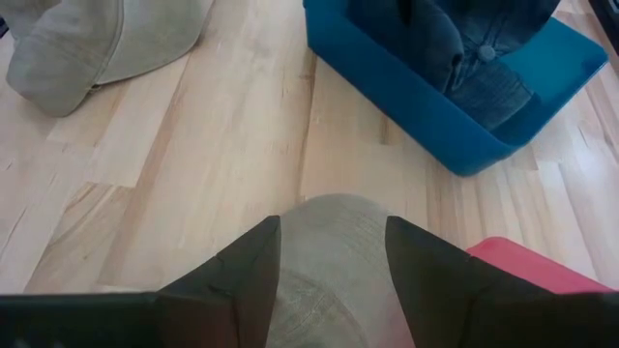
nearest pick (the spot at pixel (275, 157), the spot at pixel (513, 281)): the spot at pixel (513, 281)
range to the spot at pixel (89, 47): 28cm
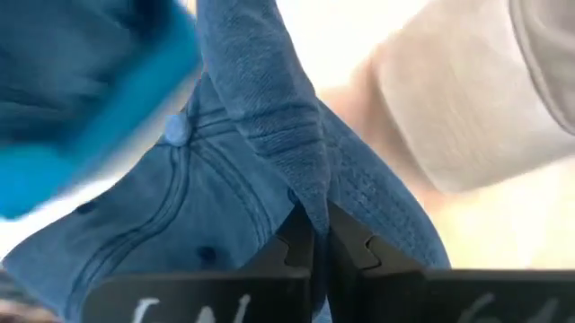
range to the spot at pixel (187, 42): 21cm
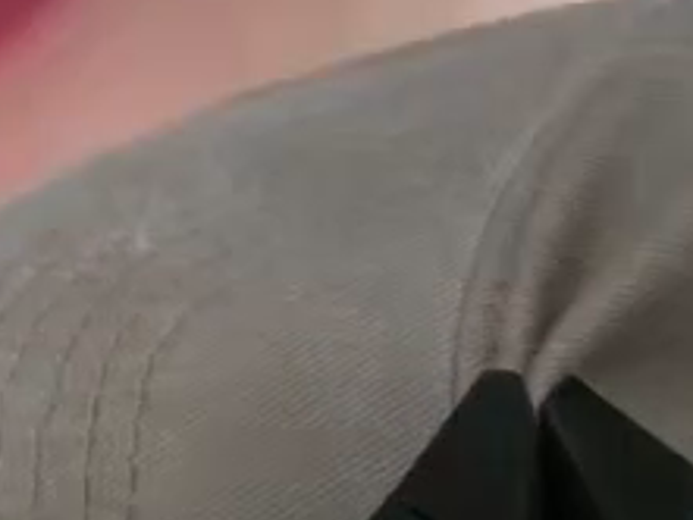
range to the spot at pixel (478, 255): 12cm
